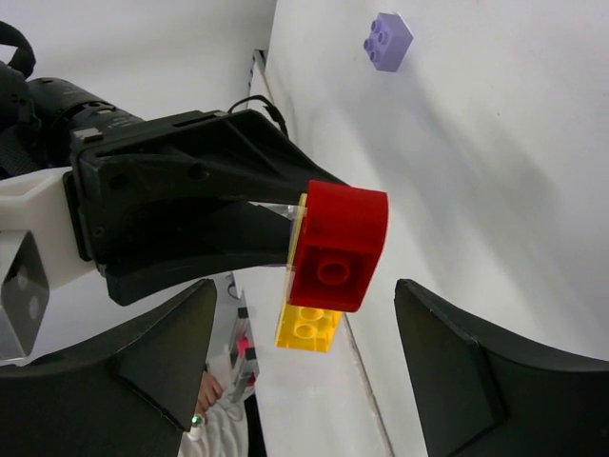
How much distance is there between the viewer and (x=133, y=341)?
8.4 cm

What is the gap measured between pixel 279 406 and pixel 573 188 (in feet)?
2.239

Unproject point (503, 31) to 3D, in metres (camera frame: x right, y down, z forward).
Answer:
(0.110, -0.115, 0.212)

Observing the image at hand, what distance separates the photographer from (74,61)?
2.230 ft

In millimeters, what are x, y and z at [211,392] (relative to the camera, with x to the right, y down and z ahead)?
(-289, 462, 1078)

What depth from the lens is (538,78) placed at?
195 mm

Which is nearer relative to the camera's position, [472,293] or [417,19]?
[472,293]

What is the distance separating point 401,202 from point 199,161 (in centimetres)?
19.7

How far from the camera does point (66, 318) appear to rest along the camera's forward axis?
1148 mm

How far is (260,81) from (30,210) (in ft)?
1.998

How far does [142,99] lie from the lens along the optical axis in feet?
2.542

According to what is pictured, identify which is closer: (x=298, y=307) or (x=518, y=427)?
(x=518, y=427)

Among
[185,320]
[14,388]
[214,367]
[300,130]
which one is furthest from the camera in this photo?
[214,367]

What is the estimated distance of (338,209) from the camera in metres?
0.143

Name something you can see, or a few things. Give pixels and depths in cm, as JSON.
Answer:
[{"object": "loose purple brick", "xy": [386, 40], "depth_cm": 28.8}, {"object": "red brick", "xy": [339, 248], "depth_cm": 14.5}]

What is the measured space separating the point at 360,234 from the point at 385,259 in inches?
8.23

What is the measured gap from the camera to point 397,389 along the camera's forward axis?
1.119 feet

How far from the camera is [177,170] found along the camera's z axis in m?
0.164
